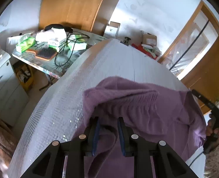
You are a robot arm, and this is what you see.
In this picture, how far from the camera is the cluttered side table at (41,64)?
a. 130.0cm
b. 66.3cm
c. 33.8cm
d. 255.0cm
c.
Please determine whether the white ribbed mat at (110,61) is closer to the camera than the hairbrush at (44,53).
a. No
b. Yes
b.
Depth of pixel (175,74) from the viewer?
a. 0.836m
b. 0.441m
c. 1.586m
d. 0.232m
c.
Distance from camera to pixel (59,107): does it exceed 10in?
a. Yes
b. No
b.
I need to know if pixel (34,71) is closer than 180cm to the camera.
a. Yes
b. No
a.
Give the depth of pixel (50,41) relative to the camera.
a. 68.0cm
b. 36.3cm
b.
